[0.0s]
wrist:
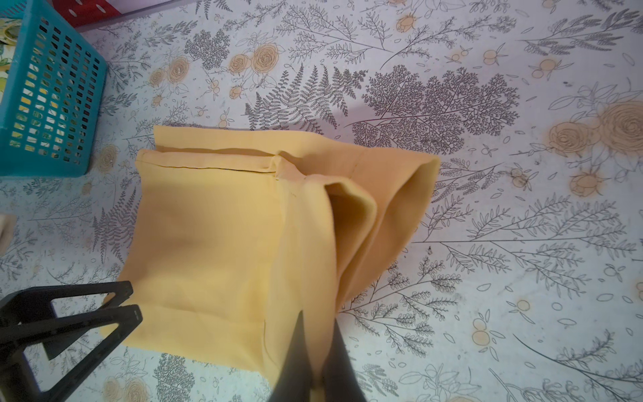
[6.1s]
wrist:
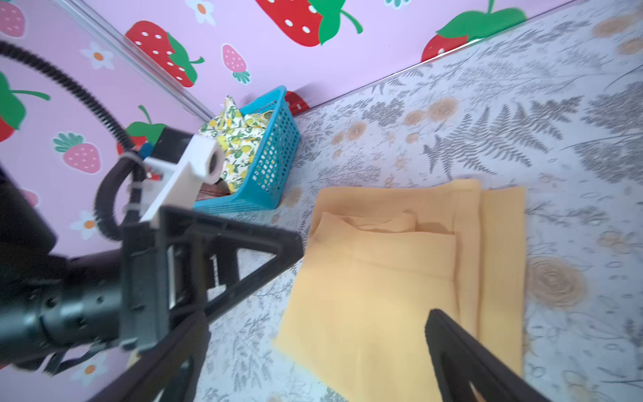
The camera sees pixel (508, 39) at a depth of 32.5 centimetres.
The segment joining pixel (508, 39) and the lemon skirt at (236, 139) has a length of 52.1 centimetres.
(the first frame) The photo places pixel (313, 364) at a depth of 7.0 centimetres.
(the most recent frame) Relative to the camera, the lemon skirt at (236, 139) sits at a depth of 53.8 centimetres.
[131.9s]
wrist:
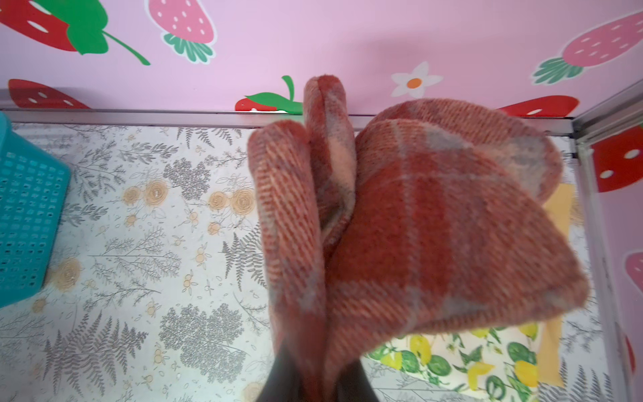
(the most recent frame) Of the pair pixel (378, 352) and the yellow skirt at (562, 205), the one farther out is the yellow skirt at (562, 205).
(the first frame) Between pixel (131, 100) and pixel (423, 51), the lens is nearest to pixel (423, 51).
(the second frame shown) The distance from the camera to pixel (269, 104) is 52.0 centimetres.
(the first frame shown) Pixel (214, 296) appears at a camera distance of 25.5 centimetres.
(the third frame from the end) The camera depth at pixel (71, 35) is 32.9 centimetres.
